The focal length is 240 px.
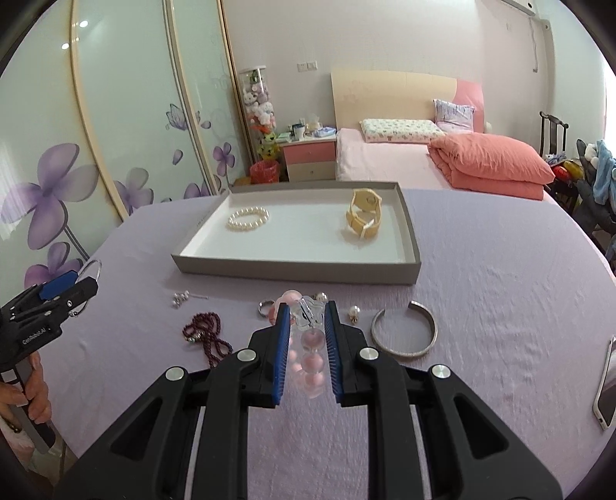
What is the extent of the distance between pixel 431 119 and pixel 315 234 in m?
2.120

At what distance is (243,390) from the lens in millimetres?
61

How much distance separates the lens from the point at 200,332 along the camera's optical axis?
0.777 feet

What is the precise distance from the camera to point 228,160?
5.918ft

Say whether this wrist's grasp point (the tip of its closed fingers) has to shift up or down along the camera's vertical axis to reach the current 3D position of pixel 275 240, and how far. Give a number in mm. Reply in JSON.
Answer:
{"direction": "up", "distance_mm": 50}

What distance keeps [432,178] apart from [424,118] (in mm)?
1102

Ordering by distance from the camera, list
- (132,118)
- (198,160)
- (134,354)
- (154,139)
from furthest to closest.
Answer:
(198,160)
(154,139)
(132,118)
(134,354)

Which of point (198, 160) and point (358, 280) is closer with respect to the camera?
point (358, 280)

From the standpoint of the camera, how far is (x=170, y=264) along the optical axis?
13.48 inches

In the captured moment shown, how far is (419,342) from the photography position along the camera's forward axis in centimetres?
19.9

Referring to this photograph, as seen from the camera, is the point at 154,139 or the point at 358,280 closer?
the point at 358,280

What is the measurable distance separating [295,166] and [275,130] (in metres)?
0.447

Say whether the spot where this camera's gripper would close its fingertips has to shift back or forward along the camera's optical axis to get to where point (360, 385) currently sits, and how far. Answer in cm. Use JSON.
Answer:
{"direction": "back", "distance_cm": 6.6}

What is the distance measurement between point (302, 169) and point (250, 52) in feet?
4.226

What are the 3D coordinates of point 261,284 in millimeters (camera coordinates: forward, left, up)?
(287, 56, -42)

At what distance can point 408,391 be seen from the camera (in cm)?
6.0

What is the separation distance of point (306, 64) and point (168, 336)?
225.2 centimetres

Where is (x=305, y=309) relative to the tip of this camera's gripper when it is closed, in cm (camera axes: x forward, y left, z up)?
(0.0, 0.3, 0.4)

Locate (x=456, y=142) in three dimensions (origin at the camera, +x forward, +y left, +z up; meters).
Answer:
(0.965, -0.772, 0.561)

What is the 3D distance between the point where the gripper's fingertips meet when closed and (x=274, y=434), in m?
0.122

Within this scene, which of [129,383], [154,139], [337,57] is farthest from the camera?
[337,57]

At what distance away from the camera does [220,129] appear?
5.418ft

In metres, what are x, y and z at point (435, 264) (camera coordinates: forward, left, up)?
(0.271, -0.162, -0.019)

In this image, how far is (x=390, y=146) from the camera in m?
1.514

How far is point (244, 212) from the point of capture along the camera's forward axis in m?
0.418

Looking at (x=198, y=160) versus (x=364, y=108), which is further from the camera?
(x=364, y=108)

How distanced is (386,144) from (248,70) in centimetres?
136.6
